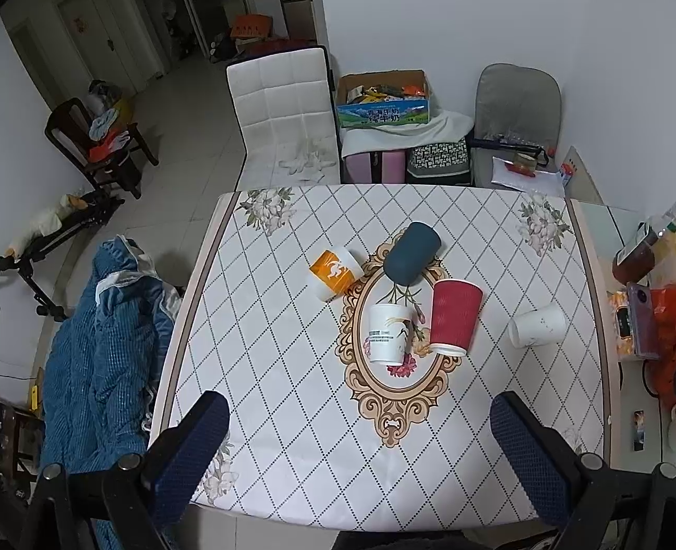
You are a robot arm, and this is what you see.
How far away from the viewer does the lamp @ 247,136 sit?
I don't see any lamp in this image.
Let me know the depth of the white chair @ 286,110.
As far as I can tell, the white chair @ 286,110 is 1185 millimeters from the camera.
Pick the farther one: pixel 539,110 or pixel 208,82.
Between pixel 539,110 and pixel 208,82, the one lying at greater depth is pixel 208,82.
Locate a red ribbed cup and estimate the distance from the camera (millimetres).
453,315, 504 millimeters
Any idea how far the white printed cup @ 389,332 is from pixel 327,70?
Between the white printed cup @ 389,332 and pixel 327,70, the distance is 1061 millimeters.
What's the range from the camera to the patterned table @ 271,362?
The distance between the lens and the patterned table @ 271,362 is 566 millimeters.
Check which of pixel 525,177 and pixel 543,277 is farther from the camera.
Of the two, pixel 525,177 and pixel 543,277, the farther is pixel 525,177.
